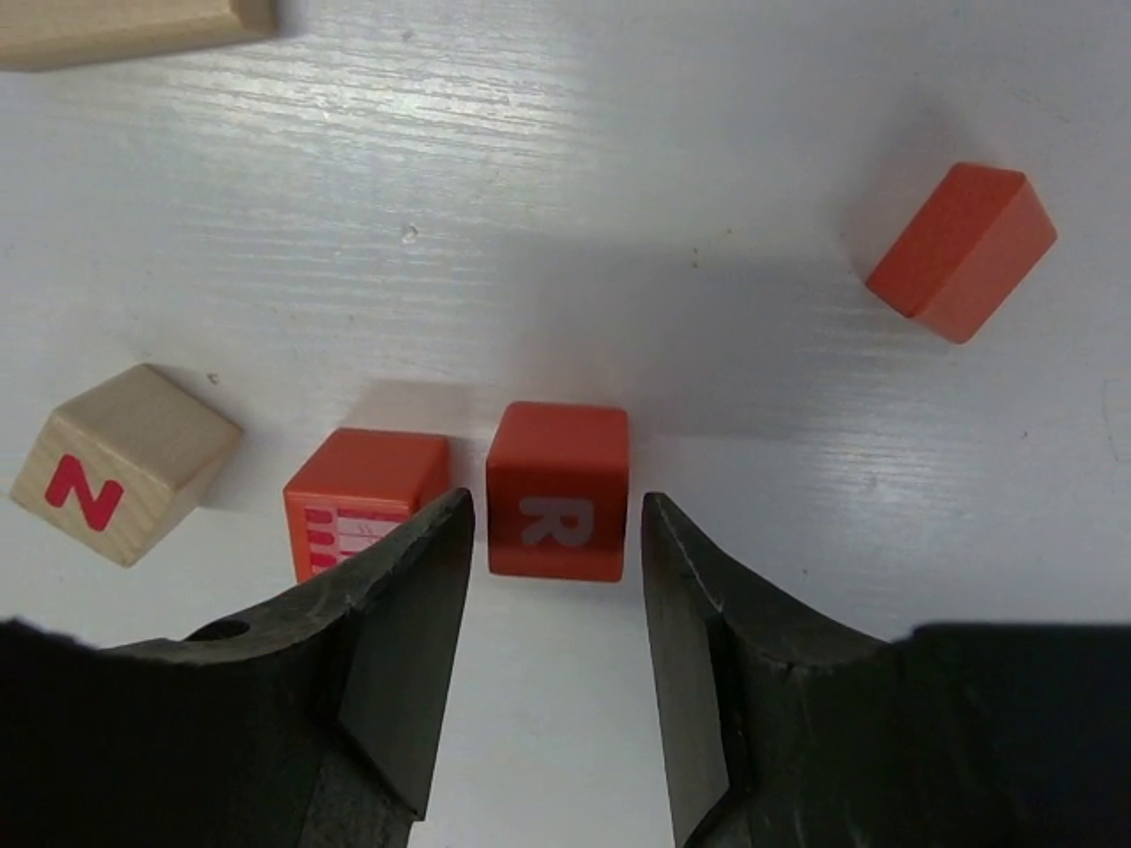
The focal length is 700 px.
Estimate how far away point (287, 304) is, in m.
0.161
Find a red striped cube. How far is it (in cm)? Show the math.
Position in the image: (363, 504)
Endpoints: (290, 532), (429, 434)
Apparent span = √((429 - 290)² + (532 - 434)²) = 170 px
Actual span ≈ 3.9 cm
Distance = focal length · actual span / apparent span = 700 · 3.9 / 170 = 16.1 cm
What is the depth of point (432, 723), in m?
0.114
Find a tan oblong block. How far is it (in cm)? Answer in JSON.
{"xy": [124, 27], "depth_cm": 12.7}
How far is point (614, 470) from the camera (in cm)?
14.2
